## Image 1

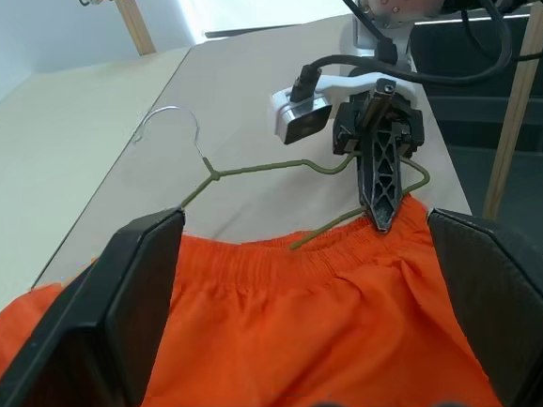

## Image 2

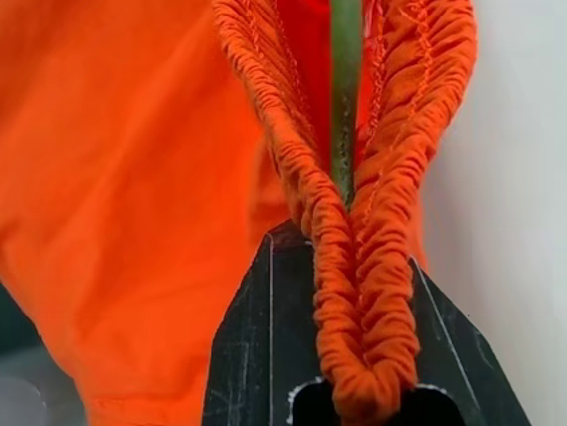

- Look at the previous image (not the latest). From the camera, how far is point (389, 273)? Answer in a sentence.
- I'd estimate 26.6 cm.
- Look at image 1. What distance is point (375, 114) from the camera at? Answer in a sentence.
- Point (375, 114) sits about 28.6 cm away.
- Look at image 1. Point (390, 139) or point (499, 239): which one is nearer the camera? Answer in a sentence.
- I'd say point (499, 239).
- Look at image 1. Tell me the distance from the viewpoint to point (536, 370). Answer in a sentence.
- Point (536, 370) sits about 6.4 cm away.
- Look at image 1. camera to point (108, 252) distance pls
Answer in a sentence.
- It's roughly 7.3 cm from the lens.
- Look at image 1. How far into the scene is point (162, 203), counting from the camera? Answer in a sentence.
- The camera is 40.4 cm from point (162, 203).
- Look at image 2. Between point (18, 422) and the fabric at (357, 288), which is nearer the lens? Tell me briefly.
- Should be the fabric at (357, 288).
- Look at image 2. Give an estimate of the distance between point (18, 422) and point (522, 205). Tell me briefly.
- About 32.4 cm, straight-line.
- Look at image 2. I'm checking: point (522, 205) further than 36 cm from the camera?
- no
